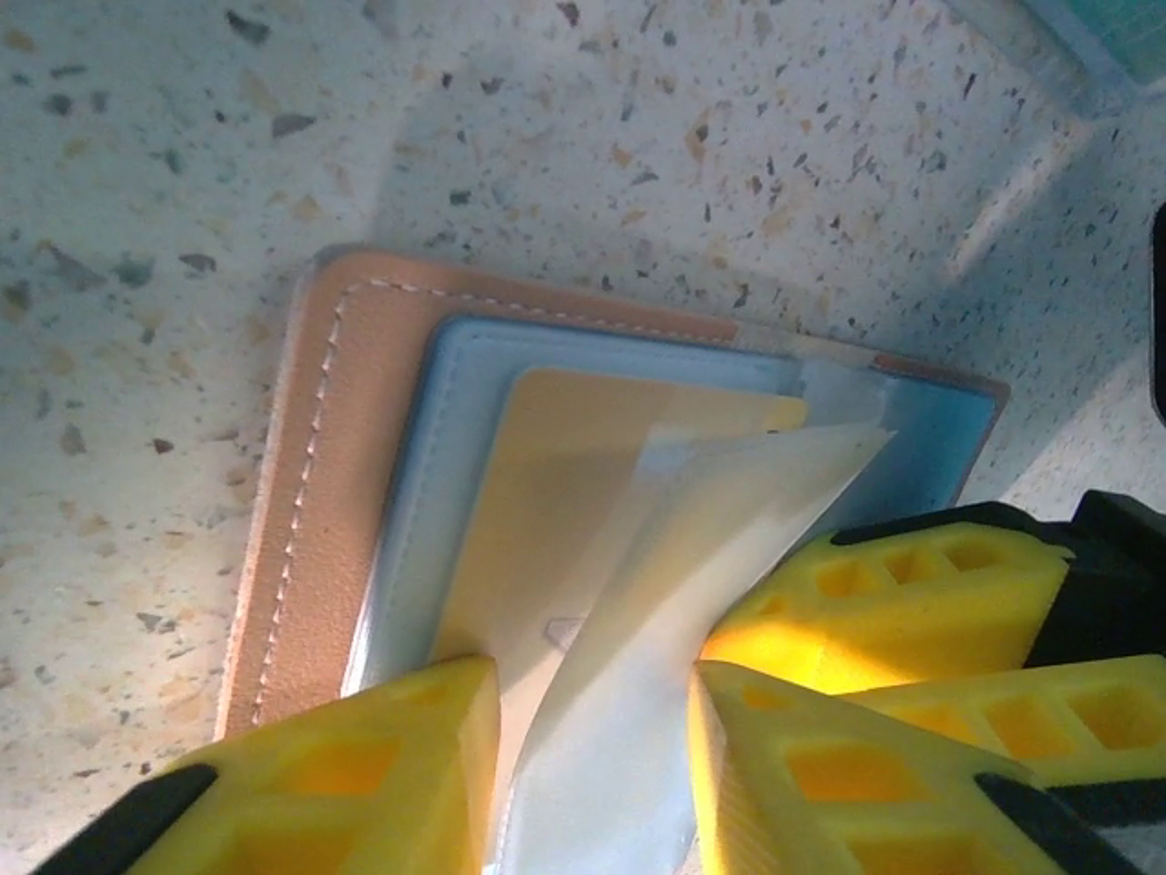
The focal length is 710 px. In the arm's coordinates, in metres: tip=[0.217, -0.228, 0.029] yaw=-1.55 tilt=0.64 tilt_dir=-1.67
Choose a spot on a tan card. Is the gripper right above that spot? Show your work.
Tan card: at (529, 491)
Where the gripper would land: (547, 645)
Offset right in the image ≈ -0.001 m
Offset up in the image ≈ 0.027 m
Image right, in the arm's axes = (cos(yaw), sin(yaw)) = (cos(-1.55), sin(-1.55)) = (0.021, -1.000)
Image up, in the arm's axes = (-sin(yaw), cos(yaw)) = (1.000, 0.021)
Move = offset right × image right + offset up × image up = -0.001 × (0.021, -1.000) + 0.027 × (1.000, 0.021) = (0.027, 0.002) m
New position = tip + move = (0.217, -0.228) + (0.027, 0.002) = (0.244, -0.226) m
Length of the move = √(0.027² + 0.002²) = 0.027 m
Lined up (within 0.02 m)? 0.027 ≥ 0.02, so no
